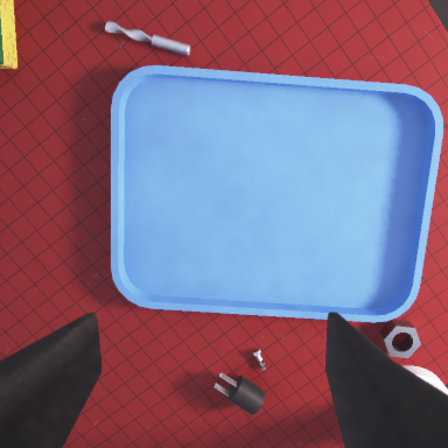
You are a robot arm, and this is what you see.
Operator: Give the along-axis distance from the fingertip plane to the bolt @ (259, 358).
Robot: 27.8 cm.
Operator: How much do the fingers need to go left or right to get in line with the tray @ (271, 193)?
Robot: Right 2.6 cm.
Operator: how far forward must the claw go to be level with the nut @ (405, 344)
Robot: 27.6 cm.
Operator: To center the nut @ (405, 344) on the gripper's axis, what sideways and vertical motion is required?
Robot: Right 16.1 cm, down 15.8 cm.
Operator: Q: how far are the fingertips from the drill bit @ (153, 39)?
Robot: 32.1 cm.
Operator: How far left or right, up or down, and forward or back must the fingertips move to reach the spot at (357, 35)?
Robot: Right 10.2 cm, up 13.2 cm, forward 29.3 cm.
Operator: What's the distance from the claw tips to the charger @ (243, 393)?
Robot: 32.5 cm.
